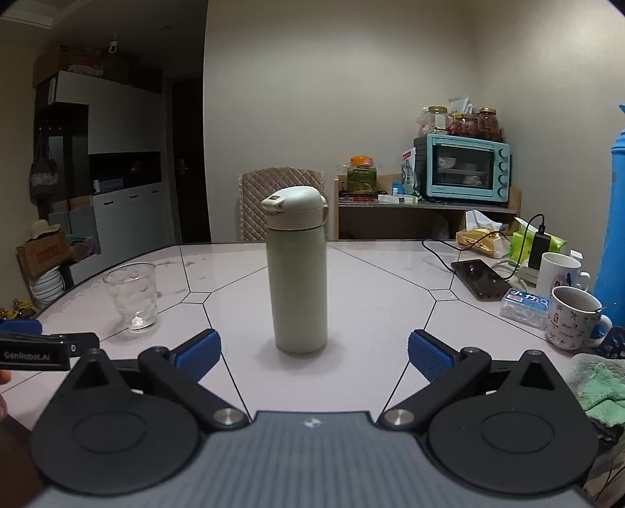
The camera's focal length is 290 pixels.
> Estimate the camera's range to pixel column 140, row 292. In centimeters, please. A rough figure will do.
36 centimeters
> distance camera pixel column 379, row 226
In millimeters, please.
1462 millimeters
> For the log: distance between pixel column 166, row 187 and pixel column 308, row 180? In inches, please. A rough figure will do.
91 inches
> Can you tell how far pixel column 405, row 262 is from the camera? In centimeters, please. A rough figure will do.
64 centimeters
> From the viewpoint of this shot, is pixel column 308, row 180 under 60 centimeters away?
No
